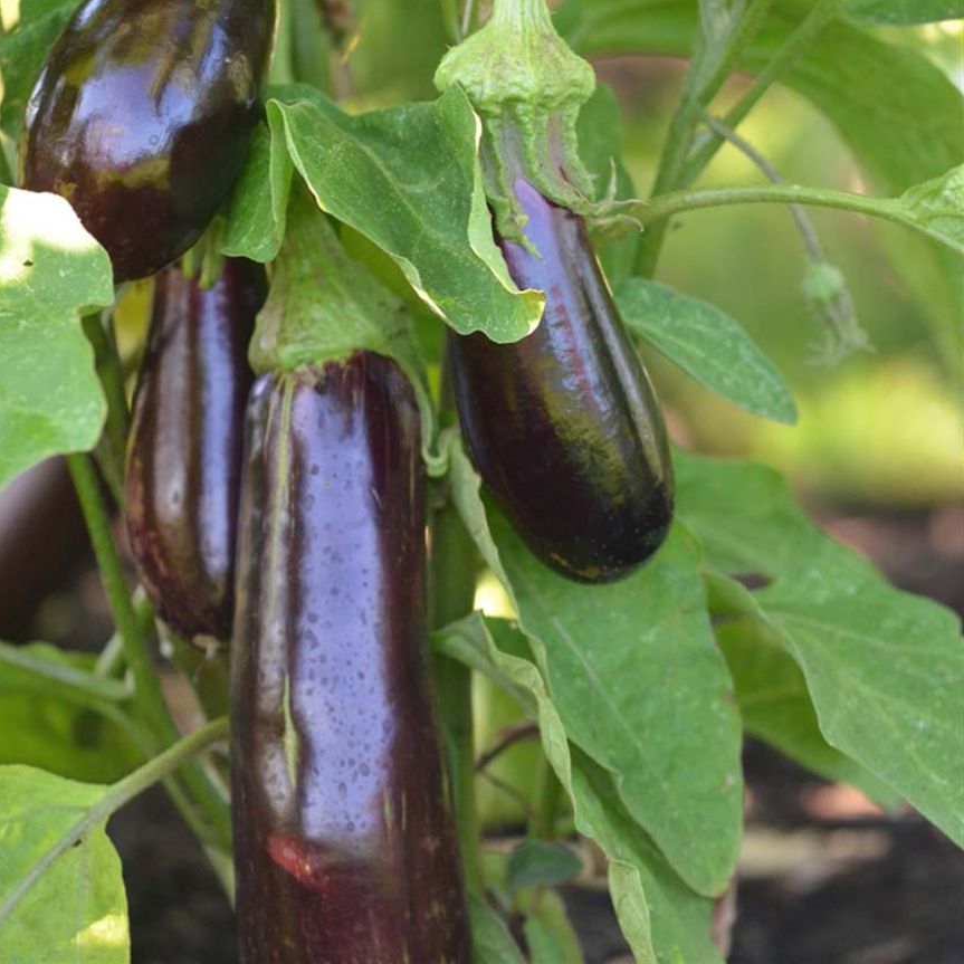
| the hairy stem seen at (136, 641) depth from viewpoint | 77.1 centimetres |
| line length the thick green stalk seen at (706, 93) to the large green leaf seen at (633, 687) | 17.4 centimetres |
